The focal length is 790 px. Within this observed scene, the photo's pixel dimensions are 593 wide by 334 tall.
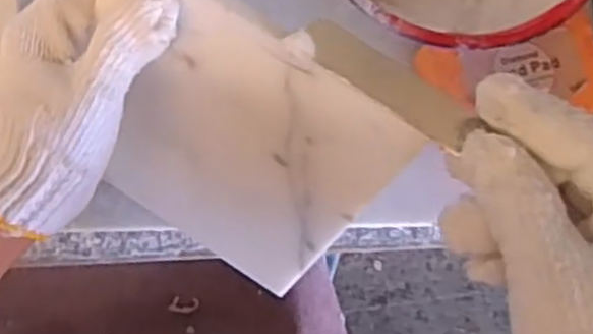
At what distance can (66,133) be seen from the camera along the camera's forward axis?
32.8 centimetres

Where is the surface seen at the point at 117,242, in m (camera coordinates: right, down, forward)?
(-0.102, 0.043, 0.445)

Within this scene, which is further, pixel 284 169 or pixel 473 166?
pixel 284 169

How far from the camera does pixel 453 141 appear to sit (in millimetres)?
323

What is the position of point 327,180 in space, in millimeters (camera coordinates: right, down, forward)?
(13, 6, 364)

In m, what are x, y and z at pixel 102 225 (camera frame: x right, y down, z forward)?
(-0.110, 0.033, 0.438)

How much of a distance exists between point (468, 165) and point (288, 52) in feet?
0.27

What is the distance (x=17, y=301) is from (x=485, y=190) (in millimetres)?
366

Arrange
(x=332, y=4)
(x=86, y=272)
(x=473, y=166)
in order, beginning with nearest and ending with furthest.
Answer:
(x=473, y=166)
(x=332, y=4)
(x=86, y=272)

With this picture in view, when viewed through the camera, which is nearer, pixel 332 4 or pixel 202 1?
pixel 202 1

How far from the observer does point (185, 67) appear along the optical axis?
0.35 m

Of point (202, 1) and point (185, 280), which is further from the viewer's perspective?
point (185, 280)

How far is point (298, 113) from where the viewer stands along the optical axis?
0.34 metres

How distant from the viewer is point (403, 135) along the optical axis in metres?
0.33

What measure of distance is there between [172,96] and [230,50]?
45 millimetres

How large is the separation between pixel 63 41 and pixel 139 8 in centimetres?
4.5

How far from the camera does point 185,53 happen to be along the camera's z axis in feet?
1.13

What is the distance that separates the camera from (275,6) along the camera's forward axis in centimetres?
46.2

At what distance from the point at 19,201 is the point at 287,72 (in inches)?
5.14

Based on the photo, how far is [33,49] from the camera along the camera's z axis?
333 millimetres

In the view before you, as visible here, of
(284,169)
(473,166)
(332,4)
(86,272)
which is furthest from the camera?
(86,272)

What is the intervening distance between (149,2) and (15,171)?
98 mm

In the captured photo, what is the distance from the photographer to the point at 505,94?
1.016 feet
